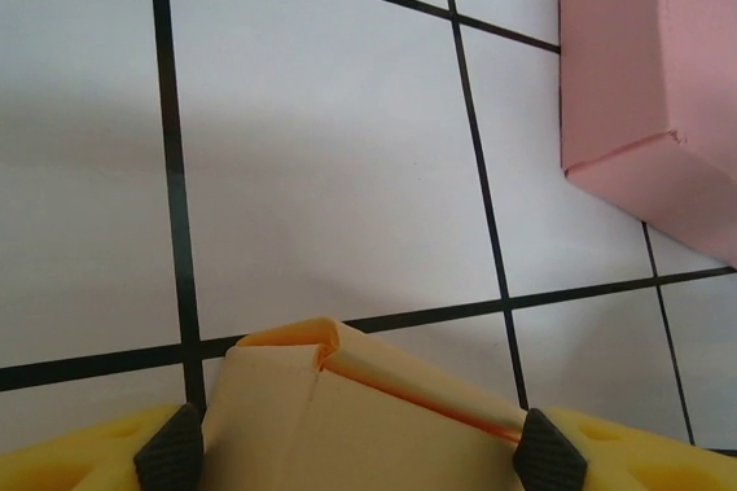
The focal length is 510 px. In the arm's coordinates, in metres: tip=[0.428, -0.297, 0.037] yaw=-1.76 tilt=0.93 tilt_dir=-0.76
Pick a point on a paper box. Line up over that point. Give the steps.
Paper box: pixel (345, 447)
Where the gripper would land: (362, 430)
Offset right in the image ≈ -0.013 m
Offset up in the image ≈ -0.001 m
Image right, in the arm's axes = (cos(yaw), sin(yaw)) = (cos(-1.76), sin(-1.76)) = (-0.188, -0.982)
Image up, in the arm's axes = (-sin(yaw), cos(yaw)) = (0.982, -0.188)
Move = offset right × image right + offset up × image up = -0.013 × (-0.188, -0.982) + (-0.001) × (0.982, -0.188) = (0.001, 0.013) m
New position = tip + move = (0.428, -0.297) + (0.001, 0.013) = (0.429, -0.284) m
Length of the move = √(0.001² + 0.013²) = 0.013 m
Lined up to begin with (within 0.02 m)? 0.013 < 0.02, so yes
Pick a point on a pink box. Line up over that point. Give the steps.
Pink box: pixel (666, 49)
Where the gripper would land: (362, 430)
Offset right in the image ≈ 0.113 m
Offset up in the image ≈ 0.117 m
Image right, in the arm's axes = (cos(yaw), sin(yaw)) = (cos(-1.76), sin(-1.76)) = (-0.188, -0.982)
Image up, in the arm's axes = (-sin(yaw), cos(yaw)) = (0.982, -0.188)
Move = offset right × image right + offset up × image up = 0.113 × (-0.188, -0.982) + 0.117 × (0.982, -0.188) = (0.094, -0.133) m
New position = tip + move = (0.428, -0.297) + (0.094, -0.133) = (0.522, -0.430) m
Length of the move = √(0.094² + (-0.133)²) = 0.163 m
Lined up to begin with (within 0.02 m)? 0.163 ≥ 0.02, so no
